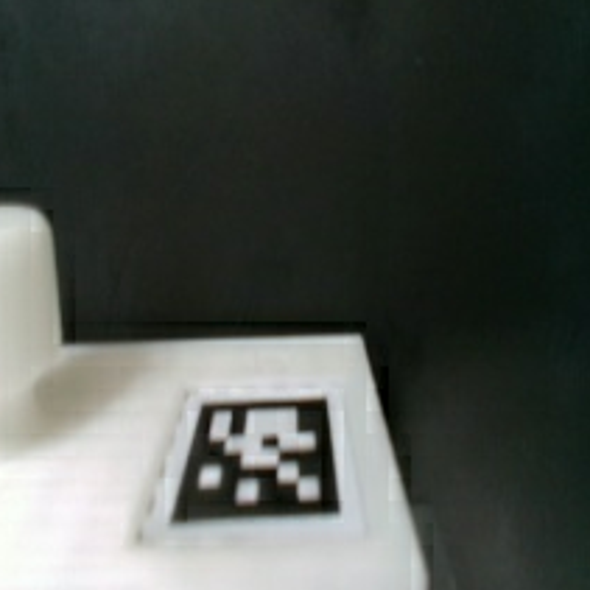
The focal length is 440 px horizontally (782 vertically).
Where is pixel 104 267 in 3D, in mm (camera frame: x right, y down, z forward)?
(-39, -3, 91)

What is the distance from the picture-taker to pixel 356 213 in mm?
86

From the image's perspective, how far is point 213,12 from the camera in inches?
3.26

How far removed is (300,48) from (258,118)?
0.036 ft

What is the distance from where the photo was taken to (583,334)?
8.7 centimetres

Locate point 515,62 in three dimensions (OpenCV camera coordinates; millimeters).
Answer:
(40, -24, 81)

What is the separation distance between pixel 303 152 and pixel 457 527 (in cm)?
5.5

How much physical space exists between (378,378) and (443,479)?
1.9 cm

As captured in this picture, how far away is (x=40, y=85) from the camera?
8.7 cm

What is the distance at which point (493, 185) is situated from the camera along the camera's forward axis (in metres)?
0.08

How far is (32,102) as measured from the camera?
0.288 feet

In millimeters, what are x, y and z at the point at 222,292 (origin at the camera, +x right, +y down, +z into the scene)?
(-15, 0, 90)

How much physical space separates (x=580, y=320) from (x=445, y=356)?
26 millimetres

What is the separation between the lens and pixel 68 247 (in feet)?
0.30

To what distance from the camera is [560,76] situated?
8.0 centimetres

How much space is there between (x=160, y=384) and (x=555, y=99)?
0.08m

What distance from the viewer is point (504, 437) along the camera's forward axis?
9.1cm
